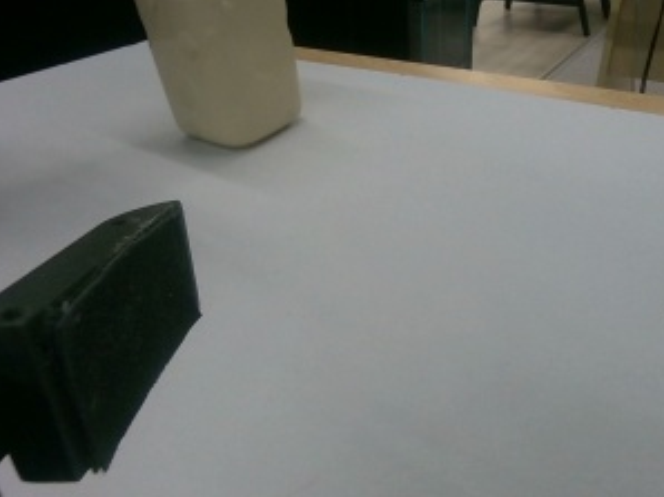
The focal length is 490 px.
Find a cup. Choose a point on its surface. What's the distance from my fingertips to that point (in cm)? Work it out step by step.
Where the fingertips would meet: at (438, 257), depth ≈ 11.2 cm
Cup: at (223, 56), depth ≈ 31.8 cm
Forward = object depth - fingertip depth = 31.8 - 11.2 = 20.6 cm
Right of the fingertips ≈ -12.5 cm
Down from the fingertips ≈ -12.0 cm
Distance = √(forward² + right² + down²) = √(20.6² + (-12.5)² + (-12.0)²) = 26.9 cm
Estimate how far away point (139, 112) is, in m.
0.441
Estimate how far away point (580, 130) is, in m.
0.359
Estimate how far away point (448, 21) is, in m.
1.872
